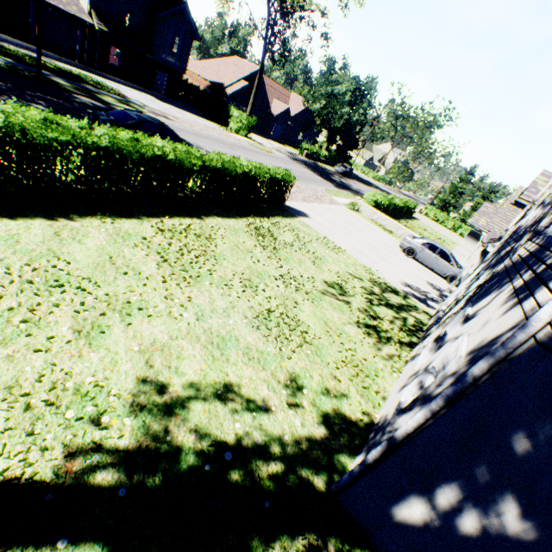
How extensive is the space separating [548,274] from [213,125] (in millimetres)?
33080

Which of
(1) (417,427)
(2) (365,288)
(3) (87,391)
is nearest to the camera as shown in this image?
(1) (417,427)

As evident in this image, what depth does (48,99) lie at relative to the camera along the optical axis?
13.6 metres

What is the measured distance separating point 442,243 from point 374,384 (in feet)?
97.4

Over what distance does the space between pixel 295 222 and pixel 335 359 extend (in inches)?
351

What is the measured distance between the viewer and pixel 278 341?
632cm

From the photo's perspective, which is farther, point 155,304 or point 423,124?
point 423,124

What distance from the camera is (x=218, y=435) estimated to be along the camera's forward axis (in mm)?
4141

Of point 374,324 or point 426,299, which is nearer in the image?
point 374,324

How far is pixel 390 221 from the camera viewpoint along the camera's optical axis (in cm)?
2353

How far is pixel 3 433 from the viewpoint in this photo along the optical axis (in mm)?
3160

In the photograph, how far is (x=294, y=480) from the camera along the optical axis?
4.08 metres

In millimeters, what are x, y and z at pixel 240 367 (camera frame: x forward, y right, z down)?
(5324, -690, 1772)

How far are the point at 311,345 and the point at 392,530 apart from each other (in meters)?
3.65

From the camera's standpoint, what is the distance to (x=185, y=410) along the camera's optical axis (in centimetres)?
423

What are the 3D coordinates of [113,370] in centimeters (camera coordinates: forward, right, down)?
(427, -252, 146)

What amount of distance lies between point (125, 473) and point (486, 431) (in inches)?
159

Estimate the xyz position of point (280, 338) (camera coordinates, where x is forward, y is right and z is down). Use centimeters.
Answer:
(651, 11, 148)

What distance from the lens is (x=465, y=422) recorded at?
2.84 m

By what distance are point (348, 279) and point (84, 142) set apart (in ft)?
31.0

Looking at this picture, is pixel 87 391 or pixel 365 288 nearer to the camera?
pixel 87 391

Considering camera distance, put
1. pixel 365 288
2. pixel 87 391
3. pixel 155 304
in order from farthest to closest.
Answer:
1. pixel 365 288
2. pixel 155 304
3. pixel 87 391

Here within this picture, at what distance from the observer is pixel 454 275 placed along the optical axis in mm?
16969
